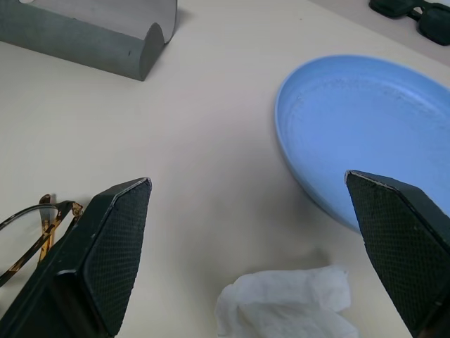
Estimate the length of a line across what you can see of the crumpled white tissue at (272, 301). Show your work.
Real span ≈ 7.0 cm
Edge pixels: (216, 301), (350, 301)
Span in pixels = 350 - 216 = 134 px
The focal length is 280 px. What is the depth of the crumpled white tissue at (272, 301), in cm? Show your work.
Distance from the camera = focal length · real span / span in pixels = 280 · 7.0 / 134 = 14.6 cm
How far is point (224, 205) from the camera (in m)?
0.181
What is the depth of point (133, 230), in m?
0.083
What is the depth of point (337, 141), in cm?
22.7
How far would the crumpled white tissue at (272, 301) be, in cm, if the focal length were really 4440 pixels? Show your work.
Distance from the camera = focal length · real span / span in pixels = 4440 · 7.0 / 134 = 231.9 cm
